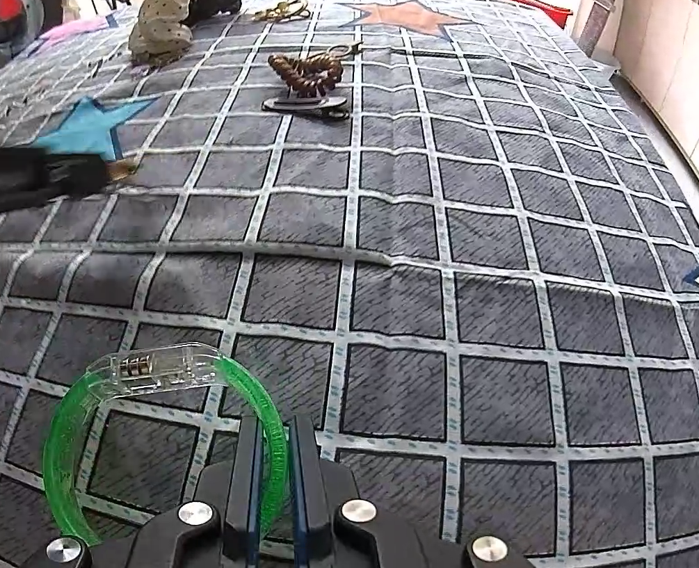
Q: Camera-wise, the point at (97,379) or the point at (365,89), which is closer?
A: point at (97,379)
Q: Camera-wise, the point at (565,455) or the point at (568,69), which is closer?
A: point at (565,455)
Q: Camera-wise, the point at (99,253) or the point at (163,133), which is closer?
A: point at (99,253)
Q: Does the point at (414,64) lie beyond 500 mm of the camera? Reply YES or NO.
A: NO
Q: how far between the point at (163,133) and the point at (568,69)
Give it in millimeters.
A: 362
